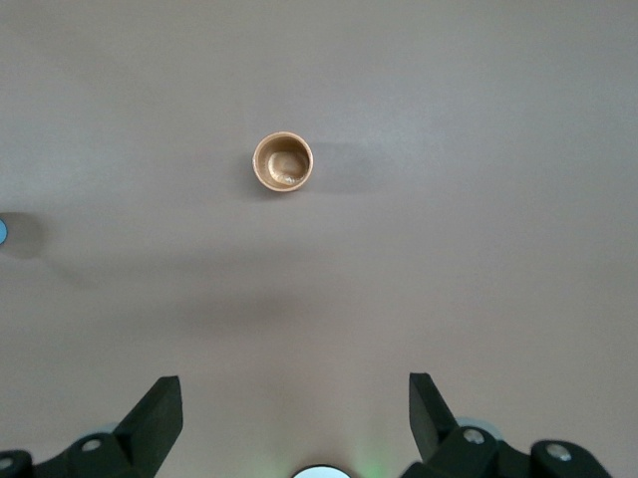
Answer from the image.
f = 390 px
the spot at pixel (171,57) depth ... 0.618 m.
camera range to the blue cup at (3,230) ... 0.650 m.
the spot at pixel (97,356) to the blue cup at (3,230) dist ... 0.268 m.
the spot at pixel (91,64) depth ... 0.619 m.
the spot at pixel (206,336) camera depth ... 0.691 m.
